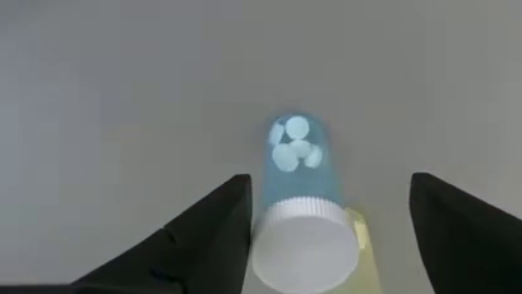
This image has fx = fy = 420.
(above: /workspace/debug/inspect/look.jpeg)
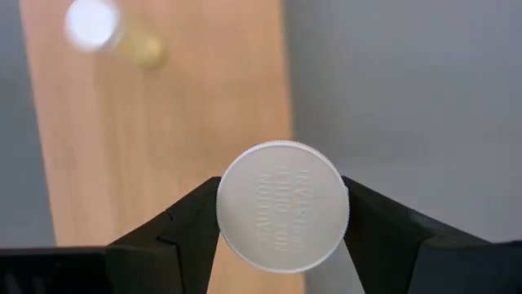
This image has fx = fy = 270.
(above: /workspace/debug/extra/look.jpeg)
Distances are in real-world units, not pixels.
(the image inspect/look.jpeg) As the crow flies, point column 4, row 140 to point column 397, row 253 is 0.167 m.
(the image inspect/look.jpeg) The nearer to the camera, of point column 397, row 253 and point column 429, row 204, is point column 429, row 204.
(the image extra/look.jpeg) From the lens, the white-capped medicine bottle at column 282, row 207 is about 0.090 m away.
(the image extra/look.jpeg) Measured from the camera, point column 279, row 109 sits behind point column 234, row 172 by 0.093 m.
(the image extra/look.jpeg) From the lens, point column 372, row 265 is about 0.078 m away.
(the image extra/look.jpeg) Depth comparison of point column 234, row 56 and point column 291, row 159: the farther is point column 234, row 56.
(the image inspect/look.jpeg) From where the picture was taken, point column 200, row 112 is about 0.154 m away.
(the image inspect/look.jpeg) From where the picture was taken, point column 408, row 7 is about 0.129 m away.
